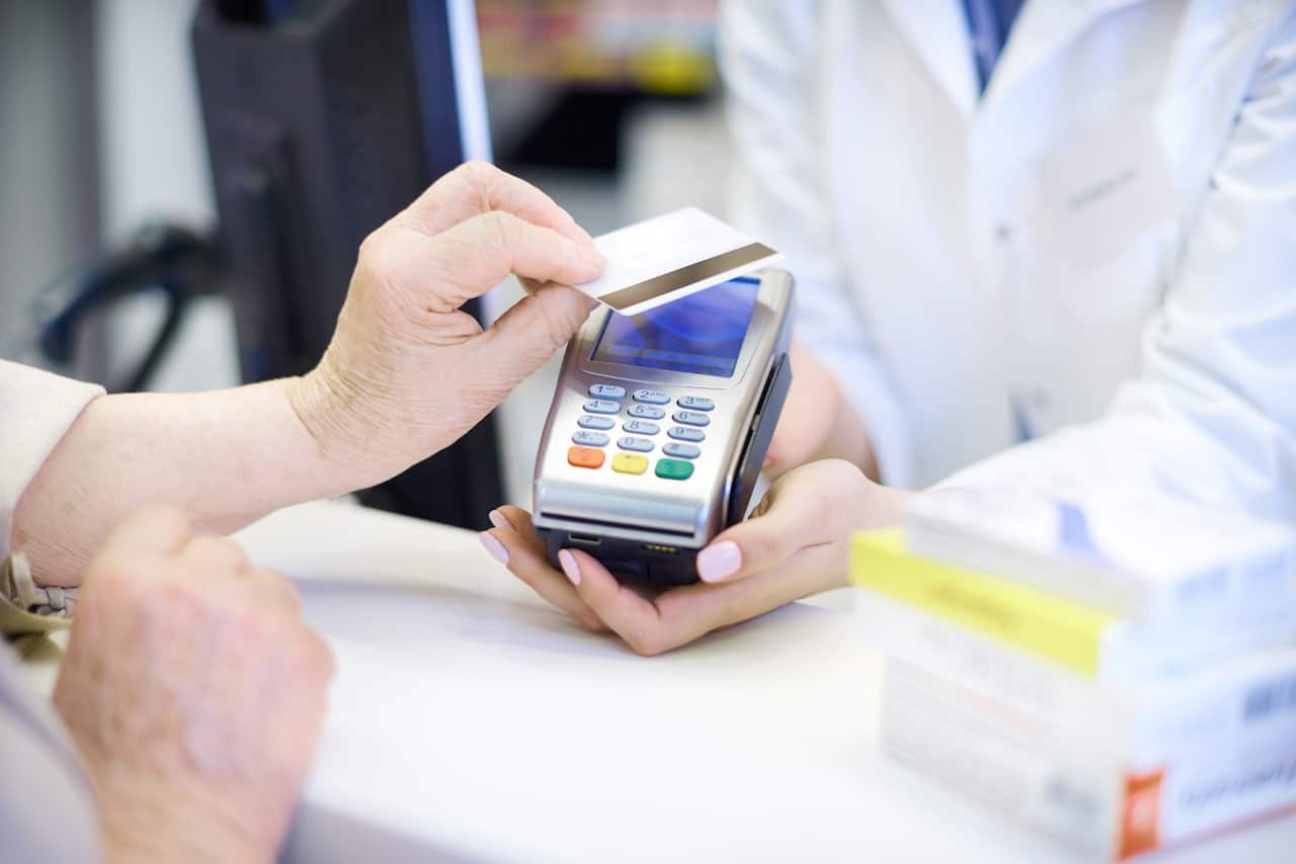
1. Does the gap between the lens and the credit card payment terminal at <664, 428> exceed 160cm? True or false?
false
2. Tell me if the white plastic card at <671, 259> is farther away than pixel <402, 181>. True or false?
false
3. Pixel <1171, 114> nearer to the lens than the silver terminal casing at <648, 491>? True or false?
false
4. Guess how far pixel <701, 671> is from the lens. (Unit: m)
0.747m, roughly.
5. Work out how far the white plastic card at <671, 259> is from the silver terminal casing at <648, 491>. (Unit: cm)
Estimated: 10.8cm.
